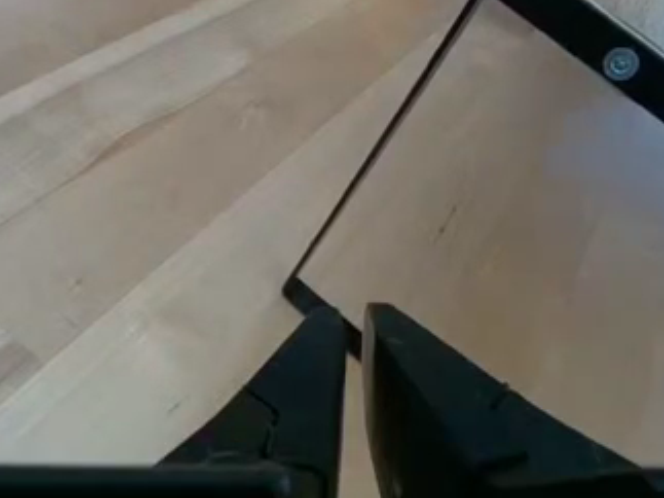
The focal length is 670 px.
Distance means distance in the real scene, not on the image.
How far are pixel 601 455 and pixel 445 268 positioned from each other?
23.6cm

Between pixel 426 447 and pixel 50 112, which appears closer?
pixel 426 447

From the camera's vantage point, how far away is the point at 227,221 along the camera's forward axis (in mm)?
261

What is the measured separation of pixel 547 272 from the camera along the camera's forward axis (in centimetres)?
32.5

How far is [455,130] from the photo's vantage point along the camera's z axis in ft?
1.181

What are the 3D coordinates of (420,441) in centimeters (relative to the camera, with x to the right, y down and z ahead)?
(0.9, 2.0, 7.2)

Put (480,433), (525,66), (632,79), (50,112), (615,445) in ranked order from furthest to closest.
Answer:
(525,66), (615,445), (50,112), (632,79), (480,433)

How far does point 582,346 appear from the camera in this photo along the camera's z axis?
1.003ft

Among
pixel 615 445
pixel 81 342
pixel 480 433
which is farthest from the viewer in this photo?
pixel 615 445

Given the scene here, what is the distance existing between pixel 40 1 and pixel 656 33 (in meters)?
0.254

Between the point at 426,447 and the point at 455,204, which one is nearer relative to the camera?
the point at 426,447

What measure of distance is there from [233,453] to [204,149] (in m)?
0.230

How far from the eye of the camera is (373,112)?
340 millimetres

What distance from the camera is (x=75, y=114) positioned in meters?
0.259

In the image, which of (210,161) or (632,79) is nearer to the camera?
(632,79)

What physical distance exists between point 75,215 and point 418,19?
26.5 centimetres

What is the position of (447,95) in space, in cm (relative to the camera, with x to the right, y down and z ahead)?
(6.4, -8.6, 37.6)

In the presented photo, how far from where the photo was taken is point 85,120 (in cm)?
26.1

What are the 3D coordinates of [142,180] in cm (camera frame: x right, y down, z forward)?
(-7.4, -2.7, 25.6)

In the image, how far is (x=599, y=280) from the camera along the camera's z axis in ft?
1.103

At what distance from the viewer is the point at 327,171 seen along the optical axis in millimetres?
301

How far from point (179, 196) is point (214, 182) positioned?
0.059 feet

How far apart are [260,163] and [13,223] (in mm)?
106
